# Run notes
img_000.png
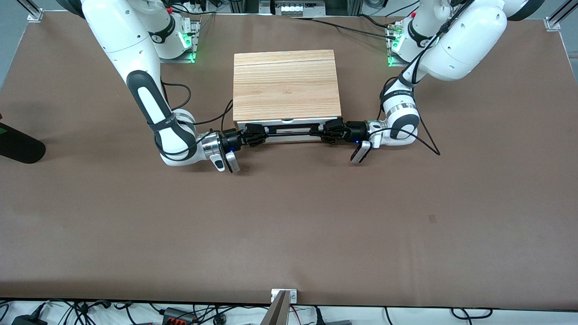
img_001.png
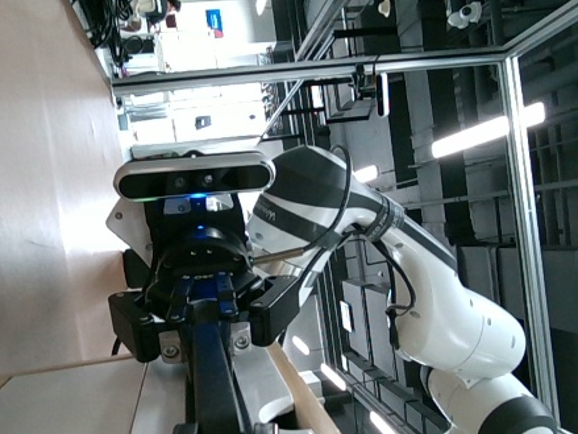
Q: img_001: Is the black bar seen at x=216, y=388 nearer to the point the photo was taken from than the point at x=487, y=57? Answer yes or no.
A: Yes.
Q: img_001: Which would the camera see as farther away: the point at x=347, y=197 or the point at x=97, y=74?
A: The point at x=97, y=74.
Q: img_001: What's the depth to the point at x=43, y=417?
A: 27.6 cm.
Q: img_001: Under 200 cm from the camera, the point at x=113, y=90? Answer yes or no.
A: Yes.
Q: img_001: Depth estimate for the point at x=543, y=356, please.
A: 154.9 cm.
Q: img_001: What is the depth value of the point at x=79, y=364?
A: 37.1 cm.
